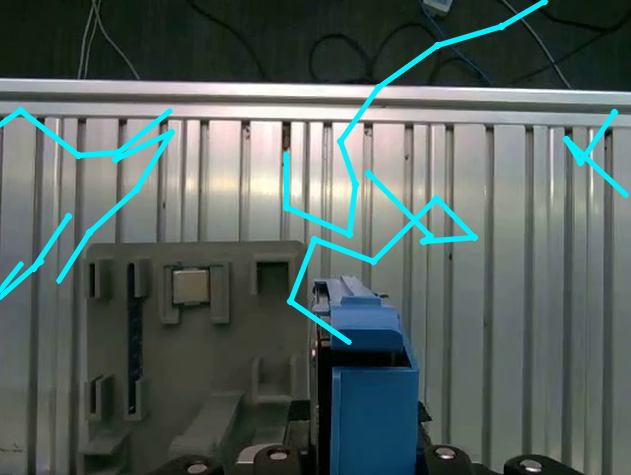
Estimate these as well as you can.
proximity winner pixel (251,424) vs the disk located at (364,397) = disk located at (364,397)
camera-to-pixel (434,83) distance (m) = 1.31
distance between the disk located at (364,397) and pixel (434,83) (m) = 1.32
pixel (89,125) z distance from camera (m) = 0.47
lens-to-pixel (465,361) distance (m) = 0.46
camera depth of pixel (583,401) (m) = 0.46
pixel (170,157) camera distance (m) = 0.47
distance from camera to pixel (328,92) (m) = 0.47
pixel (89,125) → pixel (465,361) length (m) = 0.43
